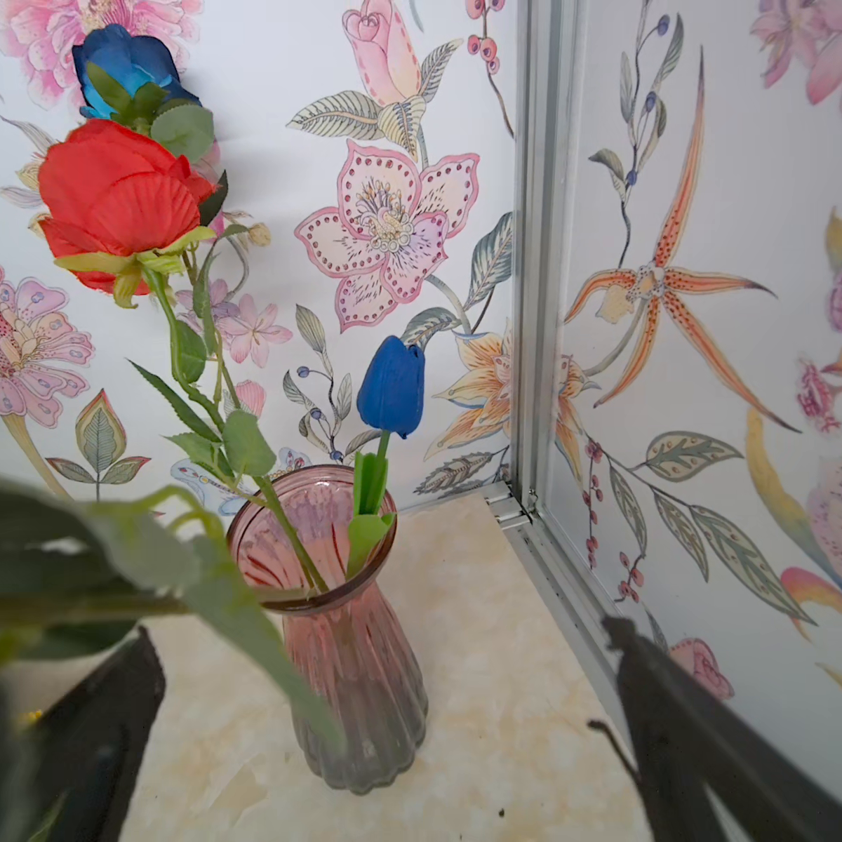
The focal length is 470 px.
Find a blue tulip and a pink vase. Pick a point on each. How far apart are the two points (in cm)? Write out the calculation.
Blue tulip: pixel (393, 381), depth ≈ 22.2 cm
Pink vase: pixel (346, 644), depth ≈ 27.8 cm
Offset across the image ≈ 14.5 cm
Depth offset = 27.8 - 22.2 = 5.6 cm
Straight-line distance = √(offset across the image² + depth offset²) = √(14.5² + 5.6²) = 15.5 cm
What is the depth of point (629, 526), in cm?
43.0
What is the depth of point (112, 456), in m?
0.462
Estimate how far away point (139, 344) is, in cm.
42.0
